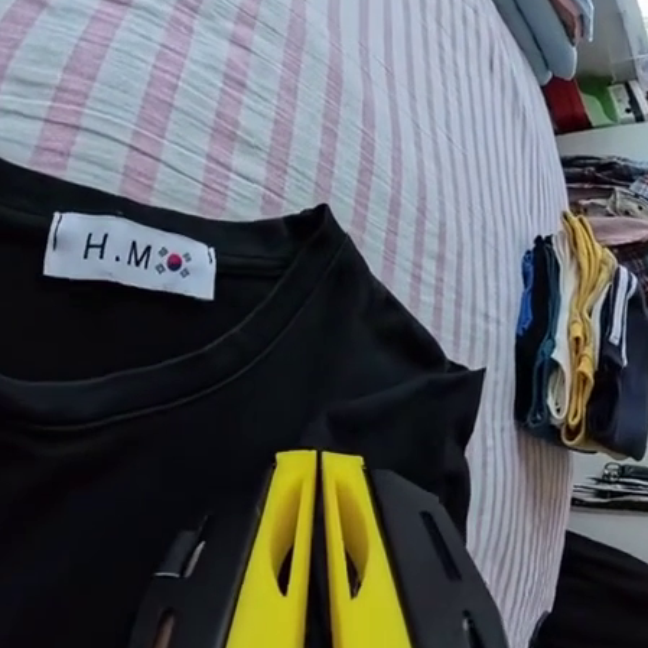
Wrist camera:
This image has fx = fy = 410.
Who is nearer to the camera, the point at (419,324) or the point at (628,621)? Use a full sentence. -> Looking at the point at (419,324) and the point at (628,621), what sits nearer the lens is the point at (419,324).
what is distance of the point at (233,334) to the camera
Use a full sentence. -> The point at (233,334) is at a depth of 15.9 cm.
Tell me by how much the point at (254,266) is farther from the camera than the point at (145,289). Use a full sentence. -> Subtracting the depth of the point at (145,289) from that of the point at (254,266) gives 3.9 cm.
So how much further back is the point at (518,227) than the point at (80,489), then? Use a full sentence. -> Subtracting the depth of the point at (80,489) from that of the point at (518,227) gives 39.1 cm.
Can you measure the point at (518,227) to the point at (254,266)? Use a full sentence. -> The distance of the point at (518,227) from the point at (254,266) is about 43.8 cm.
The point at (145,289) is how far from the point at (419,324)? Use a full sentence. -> The point at (419,324) and the point at (145,289) are 17.9 cm apart.
